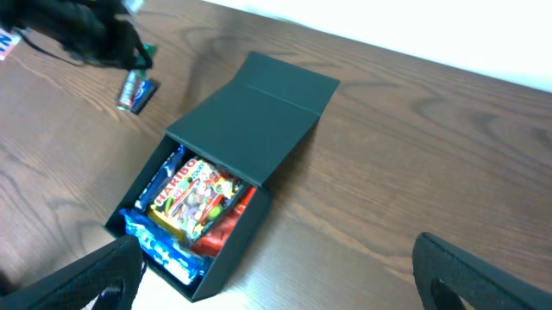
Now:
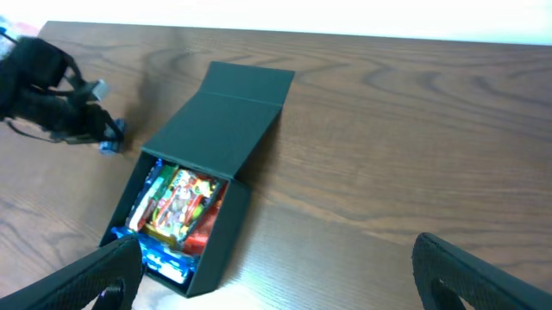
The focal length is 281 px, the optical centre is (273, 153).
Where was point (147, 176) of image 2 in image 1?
[165, 161]
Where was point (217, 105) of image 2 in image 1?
[252, 100]
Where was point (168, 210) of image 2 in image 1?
[183, 203]
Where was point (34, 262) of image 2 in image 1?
[32, 222]
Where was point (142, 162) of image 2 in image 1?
[163, 145]
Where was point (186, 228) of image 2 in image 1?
[201, 227]
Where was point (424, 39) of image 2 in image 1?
[487, 76]
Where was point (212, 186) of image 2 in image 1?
[235, 188]
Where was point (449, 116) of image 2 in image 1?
[500, 165]
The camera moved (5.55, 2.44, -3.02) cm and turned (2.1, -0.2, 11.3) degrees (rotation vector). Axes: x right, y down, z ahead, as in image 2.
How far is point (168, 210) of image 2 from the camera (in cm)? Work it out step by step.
Same point in image 1: (183, 203)
Lens distortion: small
With the camera's turn undone = (183, 203) rotated by (-2.1, 0.2, -11.3) degrees = (196, 230)
Shift in x = 196 - 168 = 28 px
Pixels from centre = 196 - 273 = -77 px
Depth = (focal length * move right - pixels from centre * move ahead) / shift = (281 * 5.55 - (-77) * (-3.02)) / 28 = (1559.55 - 232.54) / 28 = 1327.01 / 28 = 47.4 cm
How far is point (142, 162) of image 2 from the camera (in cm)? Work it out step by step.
Same point in image 1: (163, 145)
Lens distortion: small
With the camera's turn undone = (163, 145) rotated by (-2.1, 0.2, -11.3) degrees = (166, 177)
Shift in x = 166 - 142 = 24 px
Pixels from centre = 166 - 273 = -107 px
Depth = (focal length * move right - pixels from centre * move ahead) / shift = (281 * 5.55 - (-107) * (-3.02)) / 24 = (1559.55 - 323.14) / 24 = 1236.41 / 24 = 51.5 cm
